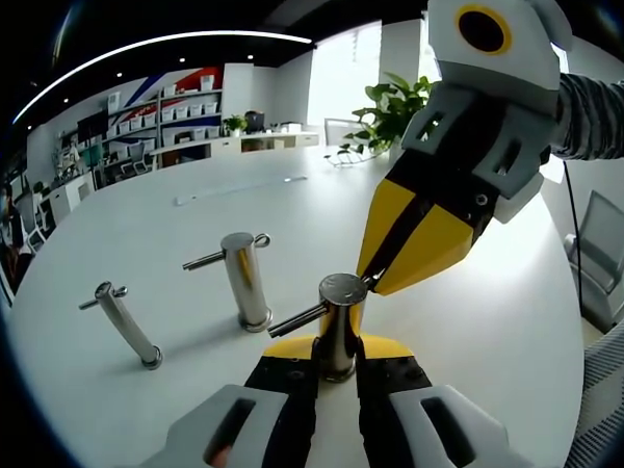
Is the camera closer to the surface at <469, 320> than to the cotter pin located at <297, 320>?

No

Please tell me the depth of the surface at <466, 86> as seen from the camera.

8.3 cm

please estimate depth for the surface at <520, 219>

35.6 cm

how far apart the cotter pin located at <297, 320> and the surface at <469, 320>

15.0 cm

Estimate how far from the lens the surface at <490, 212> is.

7.1 cm

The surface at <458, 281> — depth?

18.1 cm

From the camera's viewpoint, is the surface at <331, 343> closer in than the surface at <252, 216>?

Yes

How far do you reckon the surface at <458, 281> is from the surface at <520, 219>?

40.9 cm

